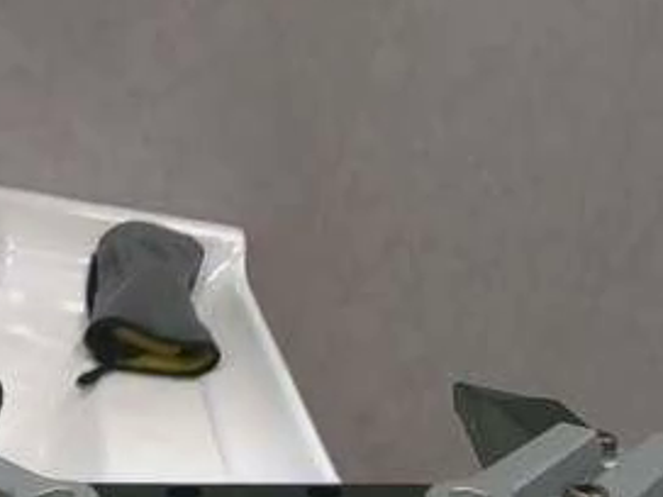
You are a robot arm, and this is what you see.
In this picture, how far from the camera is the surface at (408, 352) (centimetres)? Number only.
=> 100.7
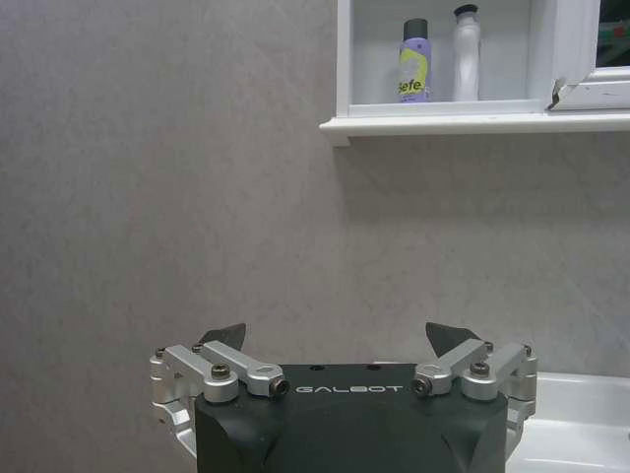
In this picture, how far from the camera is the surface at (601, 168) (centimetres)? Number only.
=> 57.7
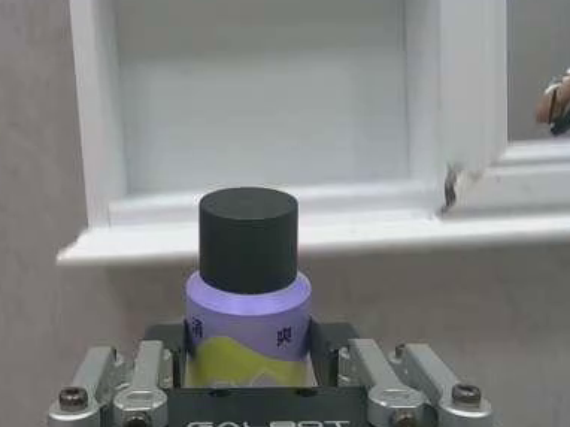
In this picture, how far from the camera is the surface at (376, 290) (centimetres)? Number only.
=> 57.7
